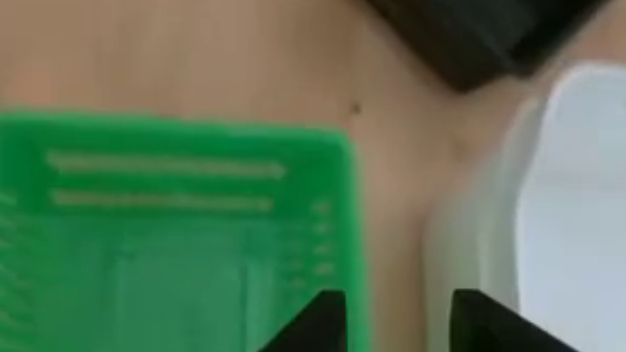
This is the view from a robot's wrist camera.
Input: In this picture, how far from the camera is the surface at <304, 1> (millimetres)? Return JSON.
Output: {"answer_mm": 302}
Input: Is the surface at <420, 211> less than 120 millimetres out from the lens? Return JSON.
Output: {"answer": false}
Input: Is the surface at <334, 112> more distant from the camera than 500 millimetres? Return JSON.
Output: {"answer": false}
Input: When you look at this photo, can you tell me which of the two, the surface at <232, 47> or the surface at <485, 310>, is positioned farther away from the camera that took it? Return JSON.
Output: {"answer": "surface at <232, 47>"}
